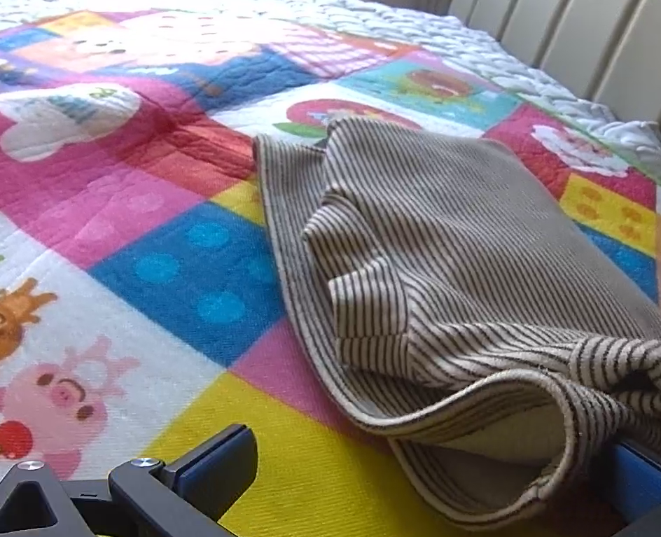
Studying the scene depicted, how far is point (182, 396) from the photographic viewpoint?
198mm

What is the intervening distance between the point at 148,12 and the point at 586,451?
86.9 cm

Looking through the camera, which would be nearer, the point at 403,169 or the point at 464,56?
the point at 403,169

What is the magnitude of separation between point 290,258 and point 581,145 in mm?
432

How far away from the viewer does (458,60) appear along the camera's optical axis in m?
0.82

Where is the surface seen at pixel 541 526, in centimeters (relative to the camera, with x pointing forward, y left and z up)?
(16.0, -7.3, -9.2)

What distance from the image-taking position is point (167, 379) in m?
0.20

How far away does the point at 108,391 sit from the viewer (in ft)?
0.63

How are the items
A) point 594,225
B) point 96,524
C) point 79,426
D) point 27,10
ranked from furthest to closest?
point 27,10 > point 594,225 > point 79,426 > point 96,524

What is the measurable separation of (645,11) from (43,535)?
0.95 m

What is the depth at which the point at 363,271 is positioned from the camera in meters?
0.21

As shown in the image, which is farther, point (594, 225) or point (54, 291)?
point (594, 225)

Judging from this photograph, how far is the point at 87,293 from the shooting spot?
0.765 feet

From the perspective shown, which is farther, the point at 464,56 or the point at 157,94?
the point at 464,56

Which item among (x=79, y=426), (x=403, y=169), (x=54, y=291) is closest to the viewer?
(x=79, y=426)

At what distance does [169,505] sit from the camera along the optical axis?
7.9 centimetres

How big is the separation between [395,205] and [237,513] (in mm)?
165

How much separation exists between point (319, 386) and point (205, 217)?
13.6 cm

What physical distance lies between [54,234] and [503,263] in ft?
0.79

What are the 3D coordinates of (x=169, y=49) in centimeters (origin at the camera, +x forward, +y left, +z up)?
(58.0, 20.4, 26.5)

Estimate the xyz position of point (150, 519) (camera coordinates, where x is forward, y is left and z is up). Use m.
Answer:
(0.074, 0.031, -0.039)

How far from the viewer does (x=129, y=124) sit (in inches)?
14.52

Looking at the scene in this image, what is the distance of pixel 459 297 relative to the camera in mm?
212
